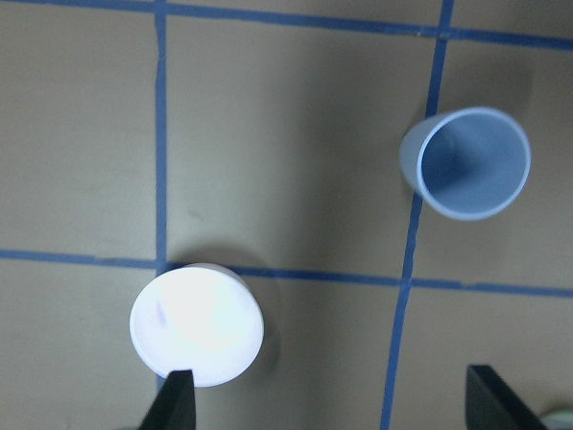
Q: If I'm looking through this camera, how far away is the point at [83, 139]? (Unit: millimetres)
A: 405 mm.
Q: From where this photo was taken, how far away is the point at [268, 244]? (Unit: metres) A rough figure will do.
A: 0.43 m.
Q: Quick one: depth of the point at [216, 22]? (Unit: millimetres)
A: 379 mm.
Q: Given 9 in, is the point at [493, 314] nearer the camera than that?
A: No.
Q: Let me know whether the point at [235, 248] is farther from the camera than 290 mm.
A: Yes.
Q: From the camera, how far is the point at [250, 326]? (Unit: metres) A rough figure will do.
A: 0.43 m.
